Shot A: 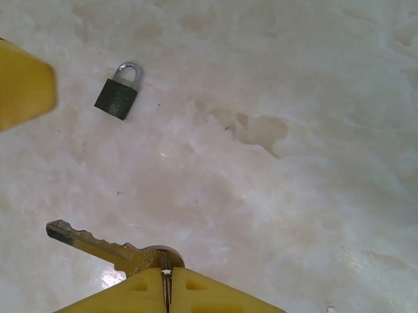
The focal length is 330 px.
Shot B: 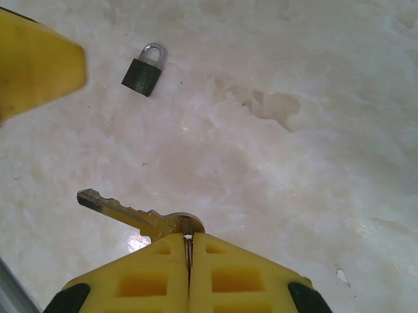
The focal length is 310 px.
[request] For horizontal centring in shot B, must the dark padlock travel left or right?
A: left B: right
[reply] B
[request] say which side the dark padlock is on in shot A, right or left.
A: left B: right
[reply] A
